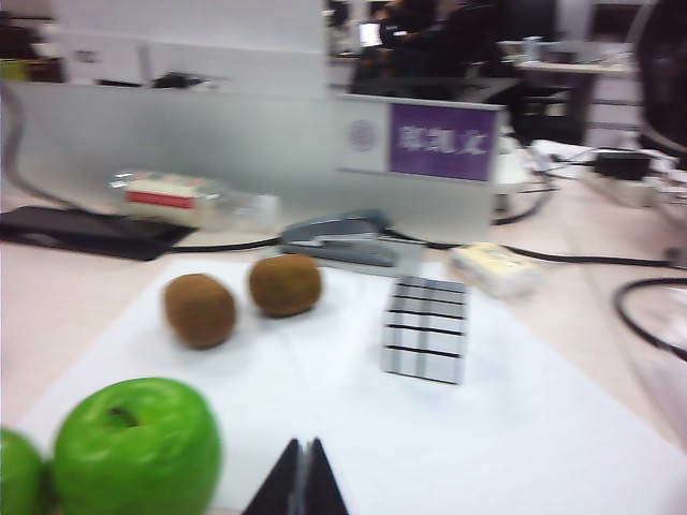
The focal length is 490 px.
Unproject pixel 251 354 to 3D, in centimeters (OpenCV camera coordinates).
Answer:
(-7.9, 8.0, 39.6)

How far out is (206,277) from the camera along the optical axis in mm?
410

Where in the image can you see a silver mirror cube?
[426,329]

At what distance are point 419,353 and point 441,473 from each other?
9.1 cm

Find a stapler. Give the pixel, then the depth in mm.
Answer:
(341,239), 546 mm

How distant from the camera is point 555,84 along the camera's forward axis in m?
3.49

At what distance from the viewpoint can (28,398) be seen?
13.57 inches

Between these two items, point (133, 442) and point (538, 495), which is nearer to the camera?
point (133, 442)

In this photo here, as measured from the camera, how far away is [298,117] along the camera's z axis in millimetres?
583

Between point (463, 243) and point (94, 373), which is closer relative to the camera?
point (94, 373)

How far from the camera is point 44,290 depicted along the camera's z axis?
48.2 cm

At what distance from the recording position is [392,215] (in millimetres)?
612

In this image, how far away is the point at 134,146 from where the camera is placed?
656 millimetres

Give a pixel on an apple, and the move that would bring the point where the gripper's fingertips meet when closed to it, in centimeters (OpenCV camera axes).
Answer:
(135, 444), offset (-8.8, 4.9, 12.7)

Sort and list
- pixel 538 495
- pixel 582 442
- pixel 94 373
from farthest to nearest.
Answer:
1. pixel 94 373
2. pixel 582 442
3. pixel 538 495

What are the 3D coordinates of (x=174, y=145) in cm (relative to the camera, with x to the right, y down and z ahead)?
(-22.9, -14.5, 64.1)

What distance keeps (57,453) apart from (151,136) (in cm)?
50.2

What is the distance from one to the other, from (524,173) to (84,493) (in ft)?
2.17

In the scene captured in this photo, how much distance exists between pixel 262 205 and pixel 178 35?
0.35 meters

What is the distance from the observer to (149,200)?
0.60 meters
